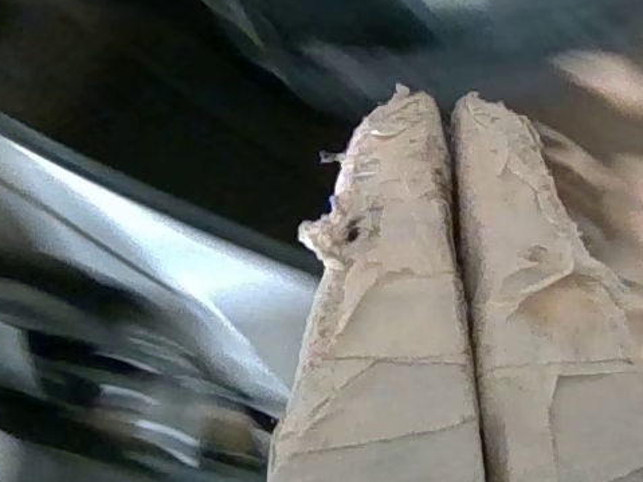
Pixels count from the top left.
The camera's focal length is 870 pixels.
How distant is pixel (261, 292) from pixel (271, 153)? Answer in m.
0.06 m

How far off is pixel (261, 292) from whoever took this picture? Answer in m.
0.35 m

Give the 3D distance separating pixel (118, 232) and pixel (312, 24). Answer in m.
0.12 m

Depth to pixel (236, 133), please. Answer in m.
0.36 m

